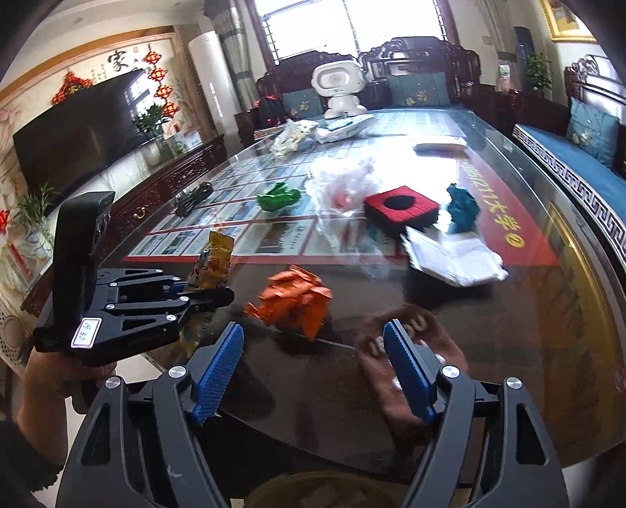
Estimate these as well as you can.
How much more remote from the camera is pixel (x=475, y=119) than pixel (x=406, y=219)? (Unit: inches) A rough figure will do.
=> 17 in
How much more remote from the camera is pixel (x=177, y=85) than pixel (x=207, y=267)? (Unit: inches) A rough figure will do.
=> 62 in
How much more remote from the camera is pixel (x=287, y=236) than pixel (x=391, y=441)? (Unit: inches) A rough figure will do.
=> 8 in
Camera-to-pixel (x=339, y=141) range? (Unit: inches) A rough figure will do.
=> 24 in
How long would a straight line from pixel (x=391, y=441) to pixel (x=339, y=141) be? (Unit: inches) A rough figure will do.
=> 26 in
